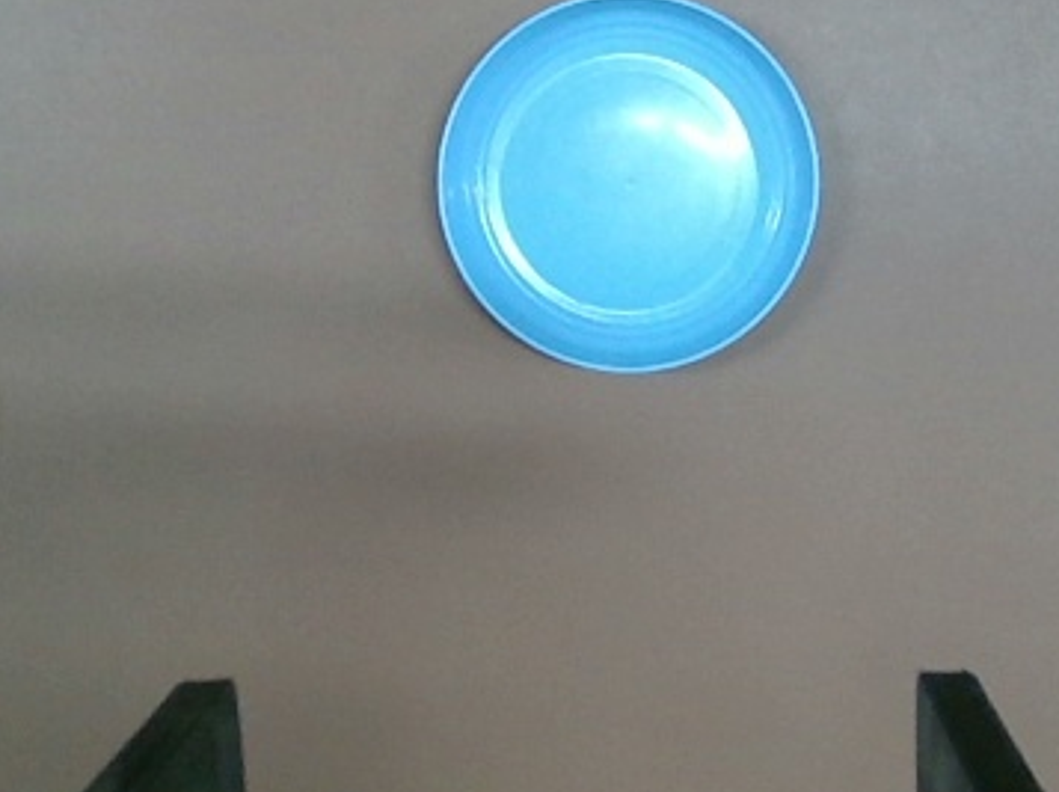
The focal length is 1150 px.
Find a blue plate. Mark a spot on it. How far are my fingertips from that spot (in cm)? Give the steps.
Where the fingertips would meet: at (583, 689), depth ≈ 16.4 cm
Blue plate: at (630, 149), depth ≈ 61.4 cm
Forward = object depth − fingertip depth = 61.4 − 16.4 = 45.0 cm
Right of the fingertips ≈ -0.4 cm
Down from the fingertips ≈ -12.5 cm
Total distance = √(forward² + right² + down²) = √(45.0² + (-0.4)² + (-12.5)²) = 46.7 cm
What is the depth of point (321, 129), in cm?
62.1
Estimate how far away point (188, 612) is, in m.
0.646
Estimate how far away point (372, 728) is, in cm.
65.1
